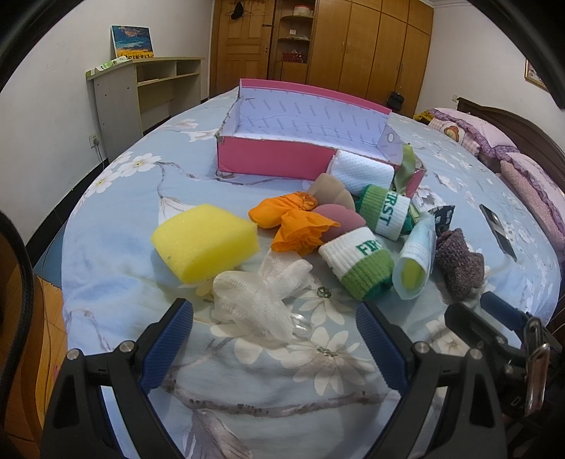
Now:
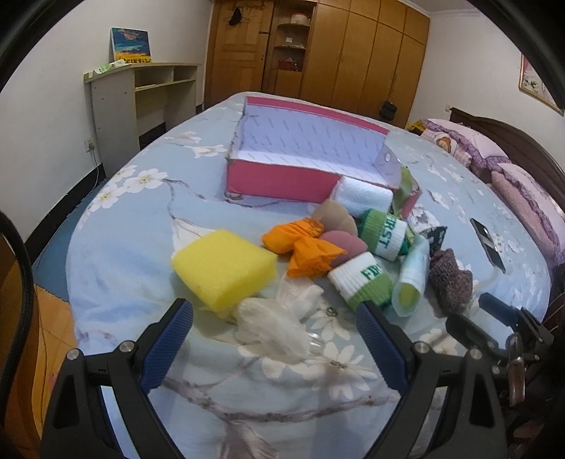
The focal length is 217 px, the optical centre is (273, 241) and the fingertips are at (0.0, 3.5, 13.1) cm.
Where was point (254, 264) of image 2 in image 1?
[231, 234]
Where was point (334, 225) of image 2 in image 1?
[329, 199]
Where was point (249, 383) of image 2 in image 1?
[221, 368]
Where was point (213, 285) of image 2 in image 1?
[184, 255]
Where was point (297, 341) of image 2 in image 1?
[278, 322]
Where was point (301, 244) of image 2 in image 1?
[288, 216]
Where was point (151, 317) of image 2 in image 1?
[130, 295]
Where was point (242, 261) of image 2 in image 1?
[219, 231]
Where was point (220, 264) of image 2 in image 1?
[196, 234]
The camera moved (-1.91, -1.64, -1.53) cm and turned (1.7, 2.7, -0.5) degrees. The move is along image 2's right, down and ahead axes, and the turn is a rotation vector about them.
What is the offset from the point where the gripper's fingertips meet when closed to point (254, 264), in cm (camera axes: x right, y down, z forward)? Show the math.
Match in image 1: (231, 234)
Lens distortion: small
Corrected for the turn = (231, 234) rotated by (-1.7, -2.7, 0.5) degrees = (220, 240)
Disparity in x = 220 − 254 = -34 px
Pixels from centre = 220 − 273 = -53 px
Depth = (focal length × move right − pixels from centre × move ahead) / disparity = (217 × (-1.91) − (-53) × (-1.53)) / (-34) = (-414.47 − 81.09) / (-34) = -495.56 / (-34) = 14.6 cm
Right of the camera = (x − centre x) × depth / focal length = (254 − 273) × 14.6 / 217 = -1.3 cm
Down from the camera = (y − centre y) × depth / focal length = (264 − 241) × 14.6 / 217 = 1.5 cm
From the fingertips = (right, down, depth) − fingertips = (-1.3, 1.5, 14.6) − (0.0, 3.5, 13.1) = (-1.3, -2.0, 1.5) cm
Between the fingers? no
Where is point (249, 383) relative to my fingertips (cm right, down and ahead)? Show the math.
Match in image 1: (221, 368)
Lens distortion: too large to triangulate
Estimated depth ≈ 11.2 cm
Right of the camera ≈ -1.5 cm
Down from the camera ≈ 8.8 cm
From the fingertips = (right, down, depth) − fingertips = (-1.5, 8.8, 11.2) − (0.0, 3.5, 13.1) = (-1.5, 5.3, -1.9) cm
Between the fingers? no
